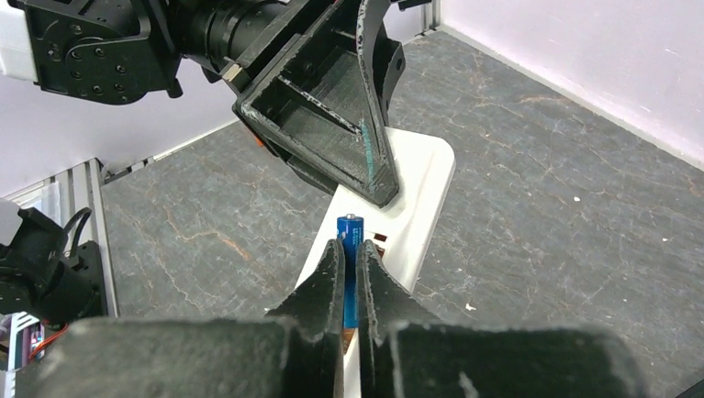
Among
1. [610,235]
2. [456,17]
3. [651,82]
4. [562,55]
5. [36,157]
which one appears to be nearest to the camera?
[610,235]

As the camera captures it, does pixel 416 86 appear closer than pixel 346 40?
No

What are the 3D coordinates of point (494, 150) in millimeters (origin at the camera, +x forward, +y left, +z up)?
(563, -203, 68)

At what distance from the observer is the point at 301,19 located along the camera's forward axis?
203 mm

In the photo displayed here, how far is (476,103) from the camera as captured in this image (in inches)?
25.09

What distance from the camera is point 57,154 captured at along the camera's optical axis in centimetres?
68.1

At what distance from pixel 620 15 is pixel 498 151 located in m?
0.23

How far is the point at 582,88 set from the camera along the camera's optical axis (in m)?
0.61

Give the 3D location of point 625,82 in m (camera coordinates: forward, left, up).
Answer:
(0.551, -0.386, 0.164)

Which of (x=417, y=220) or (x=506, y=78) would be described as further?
(x=506, y=78)

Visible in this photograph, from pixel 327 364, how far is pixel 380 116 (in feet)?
0.48

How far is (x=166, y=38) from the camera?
0.25 m

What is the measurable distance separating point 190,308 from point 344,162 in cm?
38.2

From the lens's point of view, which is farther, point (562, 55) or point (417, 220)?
point (562, 55)

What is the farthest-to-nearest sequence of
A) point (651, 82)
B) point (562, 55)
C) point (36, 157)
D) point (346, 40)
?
point (36, 157)
point (562, 55)
point (651, 82)
point (346, 40)

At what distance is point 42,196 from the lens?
2.169ft

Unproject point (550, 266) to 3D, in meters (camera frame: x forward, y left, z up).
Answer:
(0.435, -0.220, -0.075)

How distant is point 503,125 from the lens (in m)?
0.59

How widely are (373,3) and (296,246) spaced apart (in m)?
0.36

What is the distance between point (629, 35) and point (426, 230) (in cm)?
53.6

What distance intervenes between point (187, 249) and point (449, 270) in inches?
13.54

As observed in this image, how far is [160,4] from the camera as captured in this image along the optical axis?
0.787 ft

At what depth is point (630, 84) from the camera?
1.787 feet
